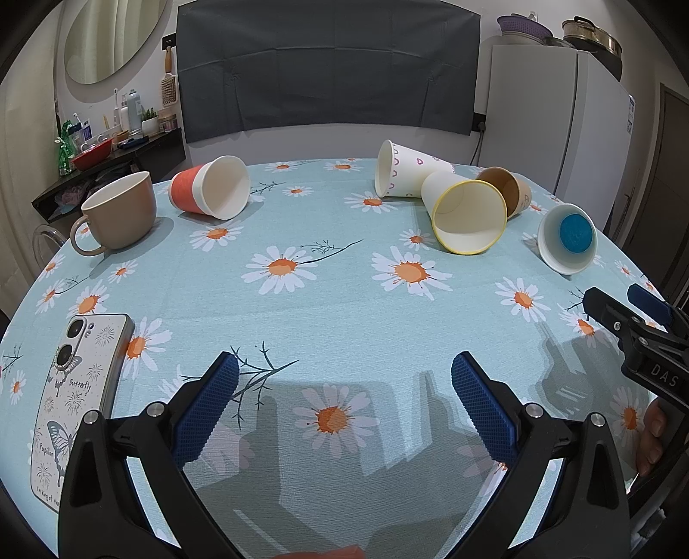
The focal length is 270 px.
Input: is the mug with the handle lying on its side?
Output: no, it's upright
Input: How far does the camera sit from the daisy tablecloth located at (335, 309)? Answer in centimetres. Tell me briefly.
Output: 18 cm or so.
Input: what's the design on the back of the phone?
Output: butterflies and starburst shapes
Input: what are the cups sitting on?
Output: They're on a table covered with a light blue floral cloth.
